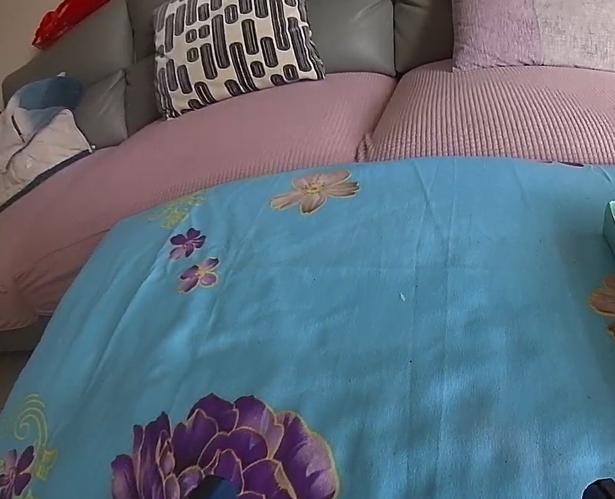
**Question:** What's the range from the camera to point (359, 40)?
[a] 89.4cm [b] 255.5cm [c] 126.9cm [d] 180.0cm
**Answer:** [a]

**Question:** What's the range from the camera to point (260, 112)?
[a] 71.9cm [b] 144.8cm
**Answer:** [a]

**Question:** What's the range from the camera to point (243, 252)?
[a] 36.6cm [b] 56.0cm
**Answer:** [a]

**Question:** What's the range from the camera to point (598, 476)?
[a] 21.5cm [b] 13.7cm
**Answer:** [b]

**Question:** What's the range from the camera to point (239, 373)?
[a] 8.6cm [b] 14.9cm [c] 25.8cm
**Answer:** [c]

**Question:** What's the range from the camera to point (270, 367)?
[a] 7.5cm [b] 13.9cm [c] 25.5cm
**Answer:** [c]

